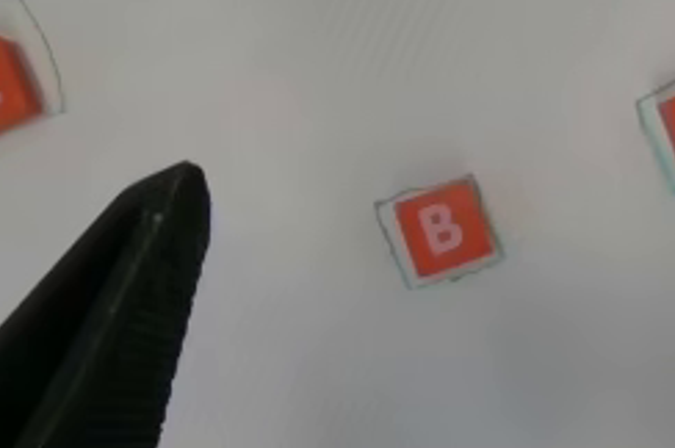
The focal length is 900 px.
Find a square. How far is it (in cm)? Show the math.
Pixel: (438, 230)
Endpoints: (423, 188), (454, 277)
Size in pixels = sqrt((454 - 423)^2 + (277 - 188)^2) = 94 px
Real size: about 3.5 cm
Distance = focal length * real size / size in pixels = 900 * 3.5 / 94 = 33.5 cm
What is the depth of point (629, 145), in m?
0.350
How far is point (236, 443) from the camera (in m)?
0.344
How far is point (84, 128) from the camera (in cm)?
33.6
